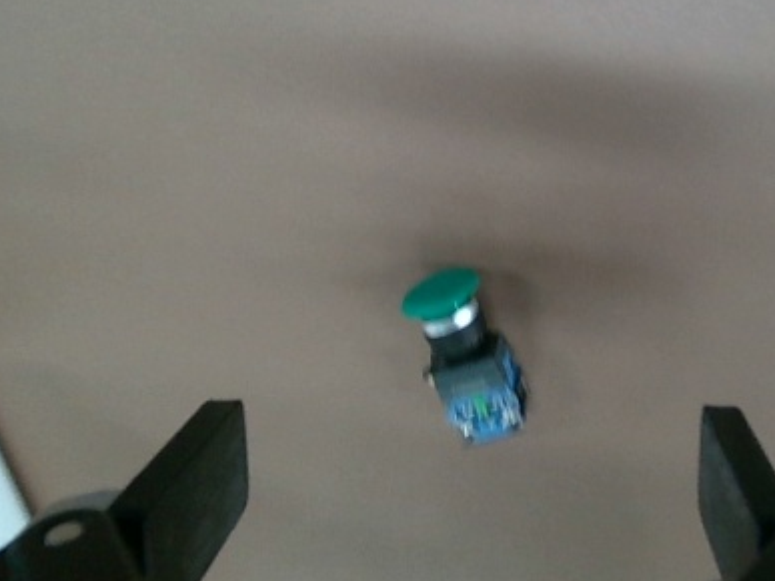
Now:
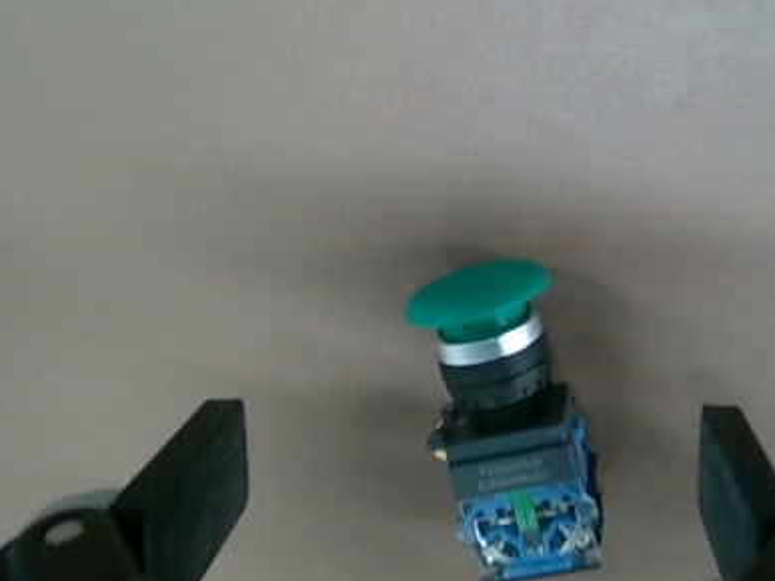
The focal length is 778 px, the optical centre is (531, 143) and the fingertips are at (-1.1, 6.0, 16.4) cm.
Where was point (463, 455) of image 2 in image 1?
[442, 380]
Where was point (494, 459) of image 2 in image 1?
[459, 381]
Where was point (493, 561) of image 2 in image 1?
[467, 436]
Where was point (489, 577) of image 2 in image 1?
[466, 445]
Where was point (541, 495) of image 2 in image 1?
[488, 397]
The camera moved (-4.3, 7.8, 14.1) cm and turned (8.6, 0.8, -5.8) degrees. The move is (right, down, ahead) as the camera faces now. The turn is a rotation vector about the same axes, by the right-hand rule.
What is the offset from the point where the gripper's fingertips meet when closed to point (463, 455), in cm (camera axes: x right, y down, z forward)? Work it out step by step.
Same point in image 1: (442, 380)
Lens distortion: small
Without the rotation = (442, 380) rotated by (-8.6, -0.8, 5.8) degrees = (394, 503)
Parallax in x = 394 - 463 = -69 px
Pixels from centre = 394 - 531 = -137 px
Depth = (focal length · move right - pixels from centre · move ahead) / parallax = (778 · (-4.3) - (-137) · 14.1) / (-69) = (-3345.4 - (-1931.7)) / (-69) = -1413.7 / (-69) = 20.5 cm
Right of the camera = (x - centre x) · depth / focal length = (463 - 531) · 20.5 / 778 = -1.8 cm
Down from the camera = (y - centre y) · depth / focal length = (455 - 143) · 20.5 / 778 = 8.2 cm
Offset = (right, down, depth) - fingertips = (-1.8, 8.2, 20.5) - (-1.1, 6.0, 16.4) = (-0.7, 2.2, 4.1) cm
If I closed now, would that point be between the fingertips? no
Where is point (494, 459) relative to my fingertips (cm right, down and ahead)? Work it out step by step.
Same point in image 1: (459, 381)
Lens distortion: small
Without the rotation = (459, 381) rotated by (-8.6, -0.8, 5.8) degrees = (412, 506)
Parallax in x = 412 - 494 = -82 px
Pixels from centre = 412 - 531 = -119 px
Depth = (focal length · move right - pixels from centre · move ahead) / parallax = (778 · (-4.3) - (-119) · 14.1) / (-82) = (-3345.4 - (-1677.9)) / (-82) = -1667.5 / (-82) = 20.3 cm
Right of the camera = (x - centre x) · depth / focal length = (494 - 531) · 20.3 / 778 = -1.0 cm
Down from the camera = (y - centre y) · depth / focal length = (459 - 143) · 20.3 / 778 = 8.2 cm
Offset = (right, down, depth) - fingertips = (-1.0, 8.2, 20.3) - (-1.1, 6.0, 16.4) = (0.1, 2.2, 3.9) cm
If I closed now, would that point be between the fingertips? no
